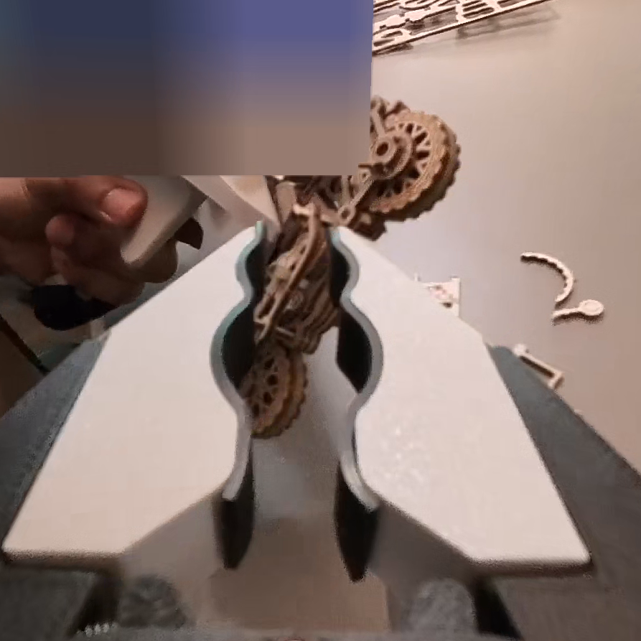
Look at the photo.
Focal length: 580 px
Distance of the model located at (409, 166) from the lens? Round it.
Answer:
7 in.
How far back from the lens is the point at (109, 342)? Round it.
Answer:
4 in.
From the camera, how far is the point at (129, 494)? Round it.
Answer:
3 in.
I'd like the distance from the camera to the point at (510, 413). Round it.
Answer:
3 in.
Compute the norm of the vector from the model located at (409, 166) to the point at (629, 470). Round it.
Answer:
4 in.
